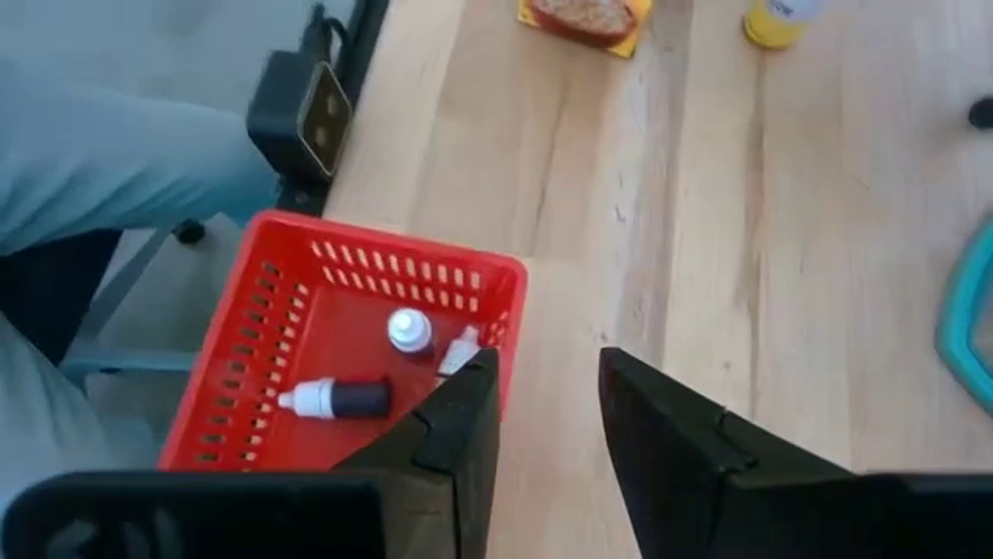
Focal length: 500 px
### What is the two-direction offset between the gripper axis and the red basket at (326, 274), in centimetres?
Left by 9.2 centimetres, then down by 2.3 centimetres.

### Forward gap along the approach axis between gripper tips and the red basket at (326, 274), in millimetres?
125 millimetres.

